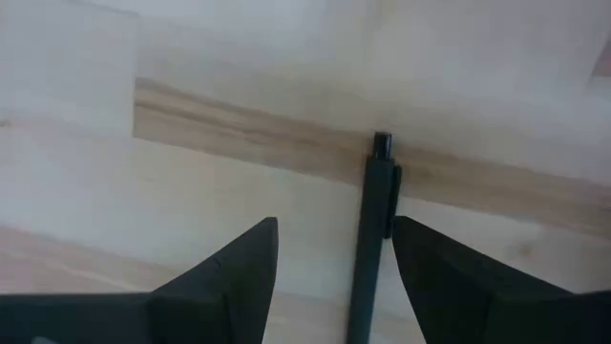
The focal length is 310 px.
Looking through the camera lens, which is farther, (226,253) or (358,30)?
(358,30)

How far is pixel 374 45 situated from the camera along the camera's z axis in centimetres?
10.3

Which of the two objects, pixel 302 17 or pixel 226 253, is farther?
pixel 302 17

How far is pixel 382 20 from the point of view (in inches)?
3.96

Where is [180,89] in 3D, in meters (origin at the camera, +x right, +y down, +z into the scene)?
(-0.045, -0.030, 0.110)

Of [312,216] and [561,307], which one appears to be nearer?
[561,307]

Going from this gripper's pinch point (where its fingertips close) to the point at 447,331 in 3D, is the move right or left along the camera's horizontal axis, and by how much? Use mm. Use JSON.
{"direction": "right", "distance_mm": 23}

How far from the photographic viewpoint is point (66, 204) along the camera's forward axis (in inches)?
4.97

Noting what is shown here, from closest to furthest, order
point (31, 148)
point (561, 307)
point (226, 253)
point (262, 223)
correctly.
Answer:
point (561, 307), point (226, 253), point (262, 223), point (31, 148)

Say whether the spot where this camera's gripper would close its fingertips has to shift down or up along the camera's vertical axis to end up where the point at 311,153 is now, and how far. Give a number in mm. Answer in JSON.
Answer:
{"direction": "up", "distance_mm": 26}

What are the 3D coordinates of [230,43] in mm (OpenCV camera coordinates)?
(-26, -44, 105)

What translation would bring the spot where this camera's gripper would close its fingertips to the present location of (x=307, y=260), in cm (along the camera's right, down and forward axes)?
(-1.0, 1.7, 1.8)

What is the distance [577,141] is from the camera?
4.23 inches

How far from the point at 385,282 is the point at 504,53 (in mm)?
94

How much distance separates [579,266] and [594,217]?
0.021 m

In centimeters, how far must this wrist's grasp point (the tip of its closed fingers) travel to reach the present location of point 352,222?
1.4

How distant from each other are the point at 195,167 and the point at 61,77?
0.187ft

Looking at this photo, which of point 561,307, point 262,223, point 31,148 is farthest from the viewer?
point 31,148

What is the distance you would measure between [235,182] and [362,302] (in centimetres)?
7.1

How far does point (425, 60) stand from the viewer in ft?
0.338

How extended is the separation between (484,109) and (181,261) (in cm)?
13.1

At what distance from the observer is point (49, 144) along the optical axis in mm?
119

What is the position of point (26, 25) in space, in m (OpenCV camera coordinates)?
(-0.097, -0.052, 0.107)

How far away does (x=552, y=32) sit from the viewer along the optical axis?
9.8 centimetres

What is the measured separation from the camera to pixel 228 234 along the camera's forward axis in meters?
0.126

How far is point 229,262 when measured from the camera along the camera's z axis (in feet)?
0.236
